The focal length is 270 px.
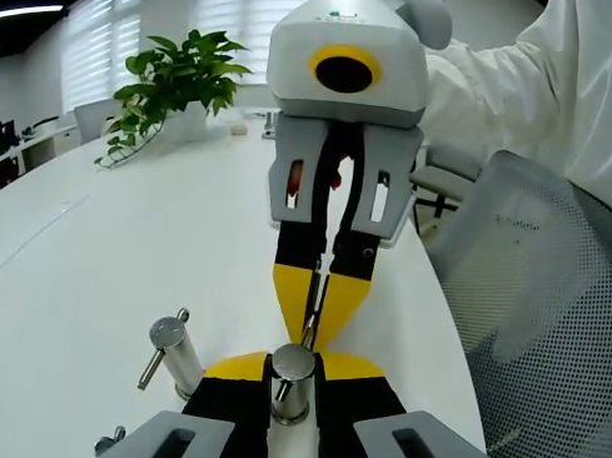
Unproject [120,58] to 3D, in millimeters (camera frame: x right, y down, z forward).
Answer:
(-2023, -1960, 1970)

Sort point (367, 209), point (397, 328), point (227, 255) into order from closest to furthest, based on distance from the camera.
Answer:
point (367, 209) < point (397, 328) < point (227, 255)

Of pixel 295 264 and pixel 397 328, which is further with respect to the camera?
pixel 397 328

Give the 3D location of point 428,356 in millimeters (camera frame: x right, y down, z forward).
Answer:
(100, 100, 180)

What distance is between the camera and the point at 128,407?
0.115 m

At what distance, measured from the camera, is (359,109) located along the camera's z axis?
0.375ft

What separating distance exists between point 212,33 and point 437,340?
2.711 feet

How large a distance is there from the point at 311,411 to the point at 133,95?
782 mm

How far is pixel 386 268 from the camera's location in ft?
0.902

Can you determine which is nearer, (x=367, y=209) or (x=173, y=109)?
(x=367, y=209)

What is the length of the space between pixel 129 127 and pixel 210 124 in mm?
495

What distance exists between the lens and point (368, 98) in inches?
4.08

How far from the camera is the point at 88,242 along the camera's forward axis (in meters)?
0.259

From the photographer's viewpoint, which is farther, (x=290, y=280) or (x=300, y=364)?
(x=290, y=280)

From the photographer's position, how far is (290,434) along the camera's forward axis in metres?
0.124

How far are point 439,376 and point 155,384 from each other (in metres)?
0.207

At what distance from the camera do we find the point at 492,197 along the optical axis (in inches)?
9.46

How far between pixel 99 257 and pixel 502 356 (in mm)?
437

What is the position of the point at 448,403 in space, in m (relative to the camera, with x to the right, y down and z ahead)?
(0.106, 0.124, 0.141)

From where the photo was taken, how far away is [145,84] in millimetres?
542

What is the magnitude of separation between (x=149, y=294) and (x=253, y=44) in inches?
94.51

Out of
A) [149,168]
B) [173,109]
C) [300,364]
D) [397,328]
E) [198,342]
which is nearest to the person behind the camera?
[300,364]

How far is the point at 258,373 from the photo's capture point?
0.285 ft
